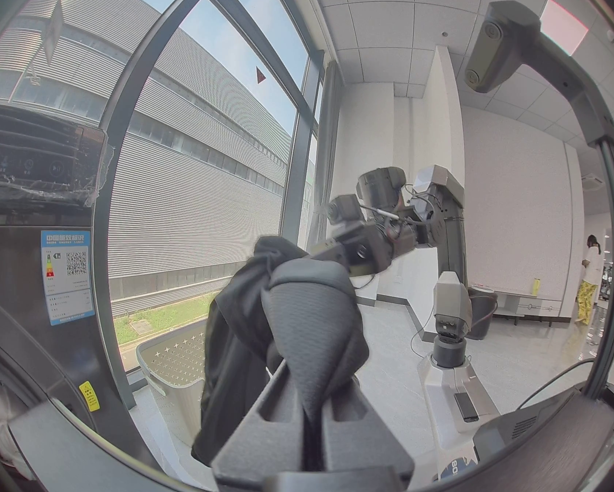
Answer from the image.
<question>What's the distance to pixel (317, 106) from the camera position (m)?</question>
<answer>1.635 m</answer>
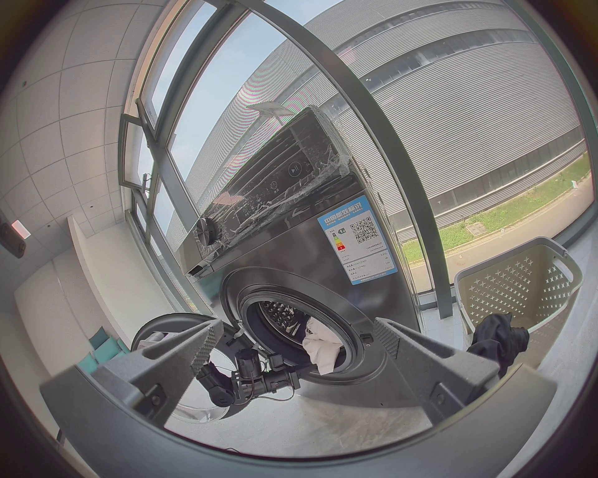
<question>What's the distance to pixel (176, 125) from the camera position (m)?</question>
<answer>1.078 m</answer>
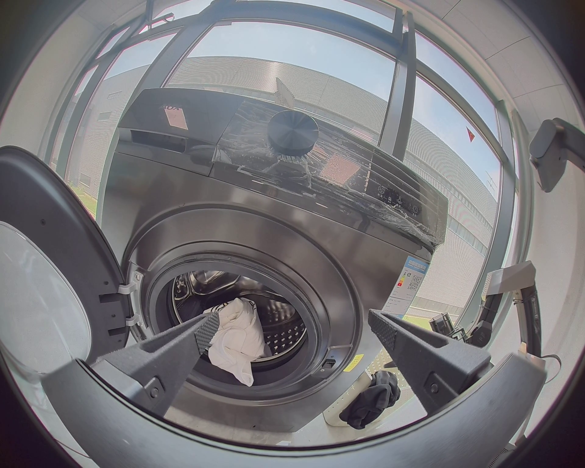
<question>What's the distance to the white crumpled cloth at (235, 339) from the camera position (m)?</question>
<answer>0.313 m</answer>
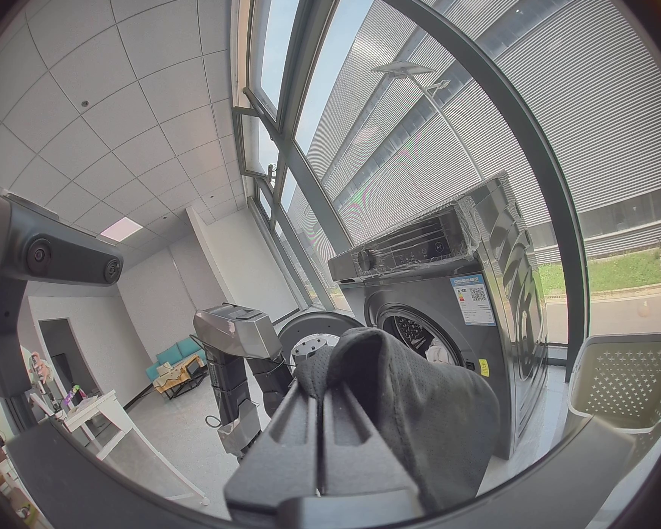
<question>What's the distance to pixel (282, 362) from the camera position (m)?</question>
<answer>0.314 m</answer>
